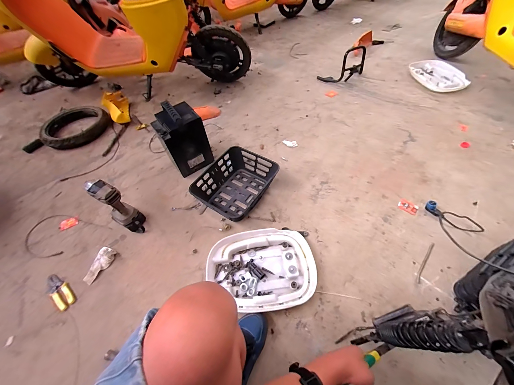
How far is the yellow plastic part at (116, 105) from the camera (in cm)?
137.4
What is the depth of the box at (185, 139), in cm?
101.5
